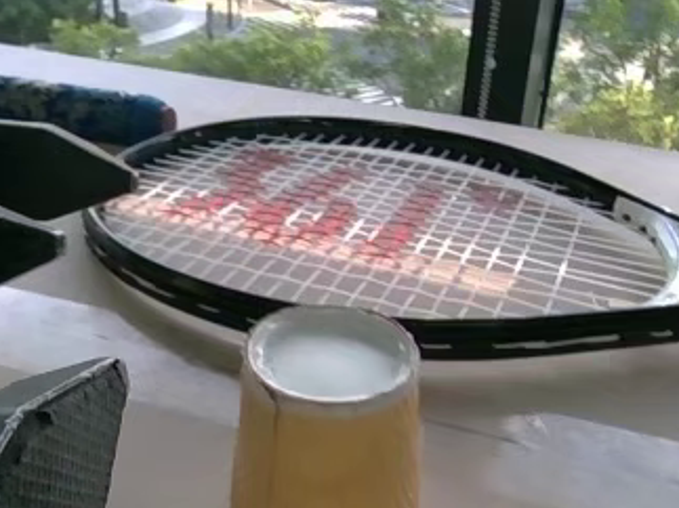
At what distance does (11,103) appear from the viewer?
1.917ft

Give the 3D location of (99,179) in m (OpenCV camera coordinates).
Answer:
(-0.071, -0.022, 0.248)

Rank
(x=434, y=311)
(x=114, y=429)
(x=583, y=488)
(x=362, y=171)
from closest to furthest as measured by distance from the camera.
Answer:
(x=114, y=429)
(x=583, y=488)
(x=434, y=311)
(x=362, y=171)

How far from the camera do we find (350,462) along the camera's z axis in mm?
241

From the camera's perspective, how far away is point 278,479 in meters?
0.248

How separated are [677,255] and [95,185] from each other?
0.300 metres

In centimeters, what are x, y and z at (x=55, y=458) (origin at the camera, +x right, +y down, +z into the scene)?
(-2.8, 2.0, 8.0)

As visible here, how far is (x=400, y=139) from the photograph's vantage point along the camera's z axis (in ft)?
1.836

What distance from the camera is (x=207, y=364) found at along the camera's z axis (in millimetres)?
368

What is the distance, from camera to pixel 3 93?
0.585 m

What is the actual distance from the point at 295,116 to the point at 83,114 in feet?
0.479

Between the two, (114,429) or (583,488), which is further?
(583,488)

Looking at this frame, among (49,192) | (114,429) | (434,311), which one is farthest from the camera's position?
(434,311)

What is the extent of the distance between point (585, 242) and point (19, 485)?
1.326ft

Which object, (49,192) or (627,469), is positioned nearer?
(49,192)

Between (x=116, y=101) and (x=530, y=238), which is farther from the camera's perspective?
(x=116, y=101)

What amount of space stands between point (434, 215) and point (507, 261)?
0.062 metres

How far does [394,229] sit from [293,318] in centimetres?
20.8

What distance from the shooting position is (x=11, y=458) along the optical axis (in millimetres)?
72

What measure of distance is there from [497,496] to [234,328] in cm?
14.2

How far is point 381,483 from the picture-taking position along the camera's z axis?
0.814 feet

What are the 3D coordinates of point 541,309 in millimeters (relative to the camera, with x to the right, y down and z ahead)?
(97, 27, 394)

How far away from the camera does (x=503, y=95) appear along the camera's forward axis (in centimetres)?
100.1
